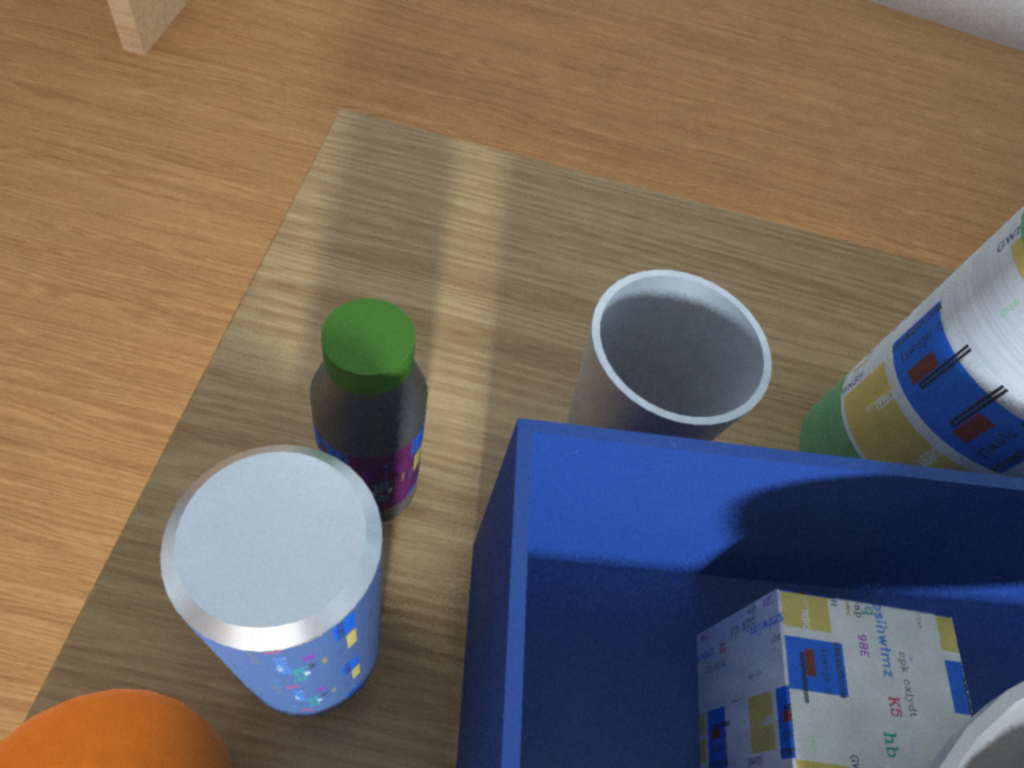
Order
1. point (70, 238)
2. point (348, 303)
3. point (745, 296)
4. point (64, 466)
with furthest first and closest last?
point (70, 238) > point (64, 466) > point (745, 296) > point (348, 303)

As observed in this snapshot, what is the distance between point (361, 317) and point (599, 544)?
14.0 centimetres

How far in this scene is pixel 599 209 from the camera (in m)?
0.446

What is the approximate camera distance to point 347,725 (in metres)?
0.277

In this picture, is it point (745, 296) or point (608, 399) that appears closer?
point (608, 399)

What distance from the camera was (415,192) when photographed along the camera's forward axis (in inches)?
16.86

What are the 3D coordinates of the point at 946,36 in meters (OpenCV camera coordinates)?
(1.332, -1.065, 2.200)

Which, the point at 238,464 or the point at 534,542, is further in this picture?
the point at 534,542

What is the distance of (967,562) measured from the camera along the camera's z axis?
29.9cm

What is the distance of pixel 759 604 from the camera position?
10.28 inches

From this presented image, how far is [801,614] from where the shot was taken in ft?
0.808

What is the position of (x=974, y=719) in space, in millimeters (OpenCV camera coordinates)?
(111, 81, 173)

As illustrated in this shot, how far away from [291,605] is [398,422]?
0.299ft

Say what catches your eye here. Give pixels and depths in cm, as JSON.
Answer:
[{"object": "bottle", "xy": [371, 399], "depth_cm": 23.8}, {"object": "cup", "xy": [670, 358], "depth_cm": 32.0}]

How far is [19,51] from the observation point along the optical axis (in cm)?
153.0

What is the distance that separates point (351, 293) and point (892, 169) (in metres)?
1.835

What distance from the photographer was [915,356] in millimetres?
296

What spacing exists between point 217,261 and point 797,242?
3.757 feet
